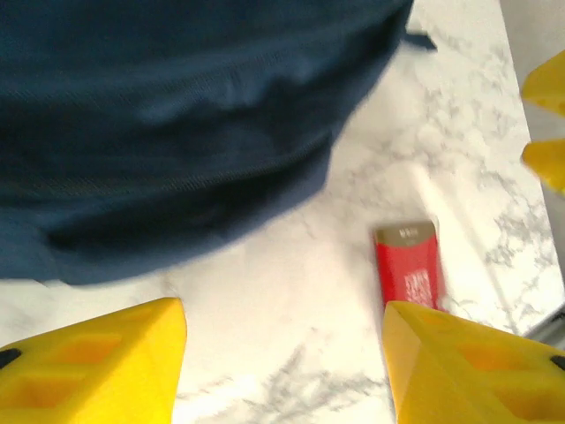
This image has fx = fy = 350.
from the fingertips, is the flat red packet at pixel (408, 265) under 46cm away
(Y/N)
Y.
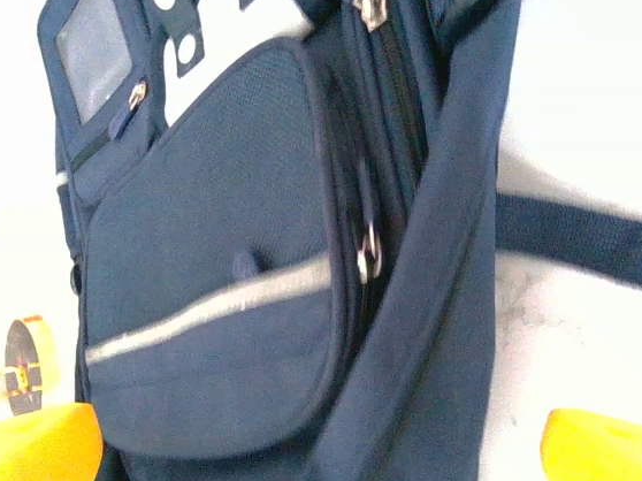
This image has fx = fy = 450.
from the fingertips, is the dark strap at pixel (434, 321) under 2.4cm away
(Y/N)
N.
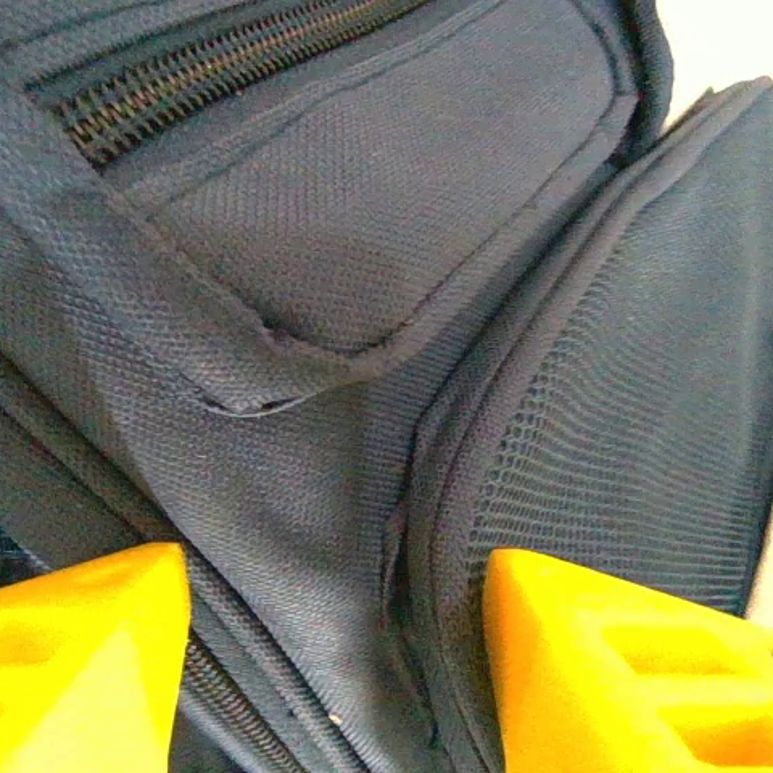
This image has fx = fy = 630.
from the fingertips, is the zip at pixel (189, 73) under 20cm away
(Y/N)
Y.
